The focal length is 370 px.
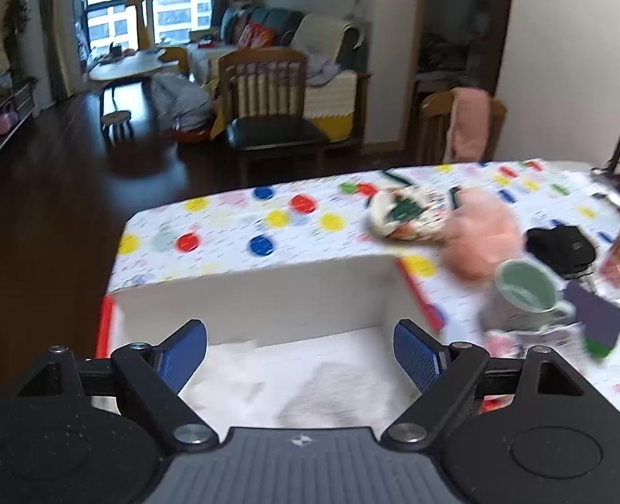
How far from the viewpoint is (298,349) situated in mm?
380

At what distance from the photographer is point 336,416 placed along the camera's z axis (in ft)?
0.940

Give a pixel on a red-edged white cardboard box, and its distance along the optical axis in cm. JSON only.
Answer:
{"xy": [255, 298], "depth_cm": 33.6}

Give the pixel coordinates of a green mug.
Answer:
(524,298)

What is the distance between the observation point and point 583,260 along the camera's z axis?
18.18 inches

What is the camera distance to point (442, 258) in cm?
50.1

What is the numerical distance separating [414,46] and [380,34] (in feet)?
0.873

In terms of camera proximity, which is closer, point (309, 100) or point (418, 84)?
point (309, 100)

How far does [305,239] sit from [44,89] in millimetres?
4422

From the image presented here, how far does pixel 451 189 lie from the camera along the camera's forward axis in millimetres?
591

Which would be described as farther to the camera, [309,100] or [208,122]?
[208,122]

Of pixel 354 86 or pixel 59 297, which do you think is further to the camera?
pixel 354 86

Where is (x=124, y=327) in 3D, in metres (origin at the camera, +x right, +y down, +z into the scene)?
(-0.169, 0.070, 0.300)

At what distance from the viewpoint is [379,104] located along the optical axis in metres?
2.151

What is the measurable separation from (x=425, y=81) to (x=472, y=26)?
0.780 metres

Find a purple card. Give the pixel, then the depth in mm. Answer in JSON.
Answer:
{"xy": [598, 317], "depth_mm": 363}

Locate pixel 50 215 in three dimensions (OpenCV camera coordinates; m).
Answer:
(-1.486, -0.199, 1.716)

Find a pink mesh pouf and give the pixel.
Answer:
(480, 239)

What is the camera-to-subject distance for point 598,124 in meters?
0.828

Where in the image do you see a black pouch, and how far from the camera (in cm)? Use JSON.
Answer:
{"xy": [559, 245], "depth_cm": 49.6}

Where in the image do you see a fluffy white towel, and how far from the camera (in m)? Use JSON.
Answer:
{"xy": [338, 392], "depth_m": 0.298}

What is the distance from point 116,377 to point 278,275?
0.244 m

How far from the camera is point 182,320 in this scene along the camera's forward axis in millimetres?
327
